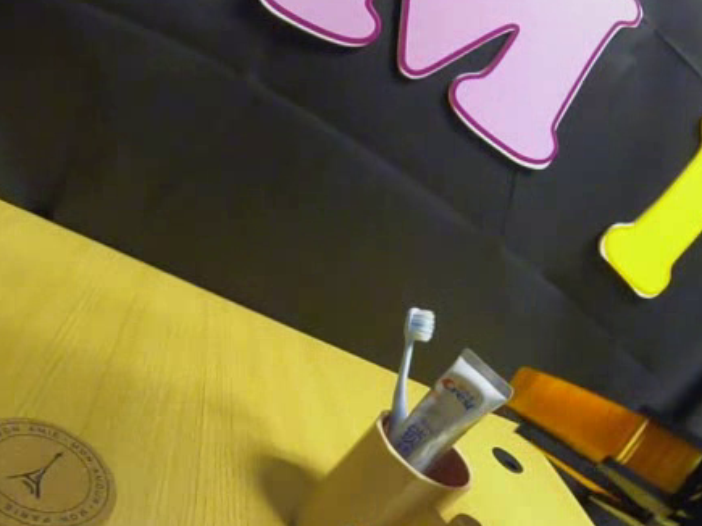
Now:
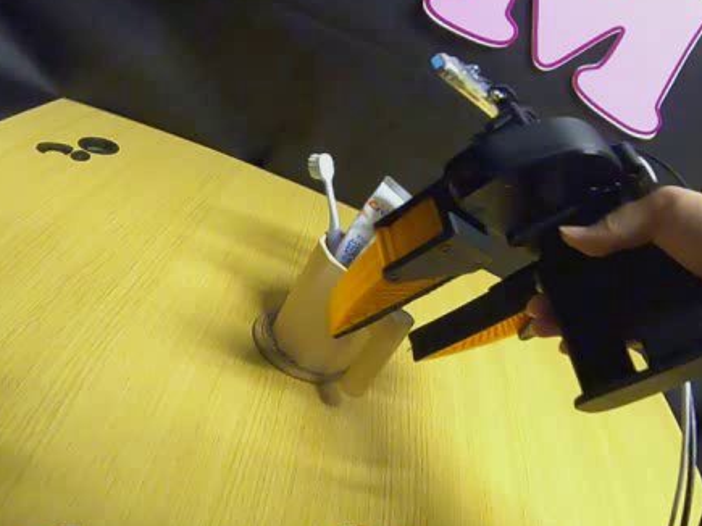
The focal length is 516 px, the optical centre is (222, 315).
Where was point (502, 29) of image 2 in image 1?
[360, 23]
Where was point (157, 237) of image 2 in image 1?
out of view
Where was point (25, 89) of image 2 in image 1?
out of view
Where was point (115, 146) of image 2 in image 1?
out of view
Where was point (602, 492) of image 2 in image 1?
out of view
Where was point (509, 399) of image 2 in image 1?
out of view
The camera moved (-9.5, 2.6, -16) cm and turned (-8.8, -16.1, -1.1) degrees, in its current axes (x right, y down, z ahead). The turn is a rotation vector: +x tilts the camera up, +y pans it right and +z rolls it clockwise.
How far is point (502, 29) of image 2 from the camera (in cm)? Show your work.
Match in image 1: (360, 23)
Lens distortion: too large to triangulate
Estimated depth ≈ 46.0 cm
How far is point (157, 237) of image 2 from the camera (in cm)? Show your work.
Match in image 1: out of view, so can't triangulate
Estimated depth ≈ 49.8 cm
